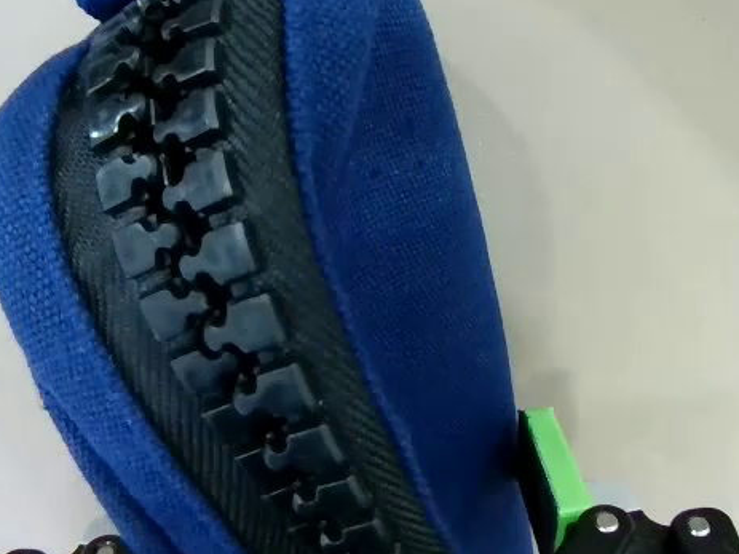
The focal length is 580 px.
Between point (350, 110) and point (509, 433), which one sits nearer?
point (350, 110)

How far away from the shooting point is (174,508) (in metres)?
0.07

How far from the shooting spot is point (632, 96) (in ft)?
0.49

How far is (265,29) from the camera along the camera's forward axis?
0.07m

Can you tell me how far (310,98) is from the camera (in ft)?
0.23

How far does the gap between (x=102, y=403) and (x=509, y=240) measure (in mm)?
118

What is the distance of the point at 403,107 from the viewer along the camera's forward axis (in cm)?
8.7

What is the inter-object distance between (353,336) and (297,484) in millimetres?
22

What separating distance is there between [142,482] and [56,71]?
0.06 meters

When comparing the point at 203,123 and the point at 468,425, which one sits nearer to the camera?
the point at 203,123

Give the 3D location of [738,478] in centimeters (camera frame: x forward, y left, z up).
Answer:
(18.1, -14.2, -7.7)

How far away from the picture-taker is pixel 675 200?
156 mm

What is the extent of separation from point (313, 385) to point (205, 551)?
3.3 centimetres

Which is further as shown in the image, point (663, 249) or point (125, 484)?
point (663, 249)

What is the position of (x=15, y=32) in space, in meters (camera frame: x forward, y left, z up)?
(0.136, 0.103, 0.071)

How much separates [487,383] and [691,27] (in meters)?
0.12

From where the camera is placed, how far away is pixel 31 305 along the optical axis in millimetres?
66

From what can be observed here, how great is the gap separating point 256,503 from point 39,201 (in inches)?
1.95

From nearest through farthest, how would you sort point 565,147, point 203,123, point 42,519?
point 203,123, point 565,147, point 42,519

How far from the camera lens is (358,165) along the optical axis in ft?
0.26

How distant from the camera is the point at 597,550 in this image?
9.1cm

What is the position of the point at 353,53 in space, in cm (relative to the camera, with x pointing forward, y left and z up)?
(7.2, 0.2, 2.9)

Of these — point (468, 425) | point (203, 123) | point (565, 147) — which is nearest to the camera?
point (203, 123)
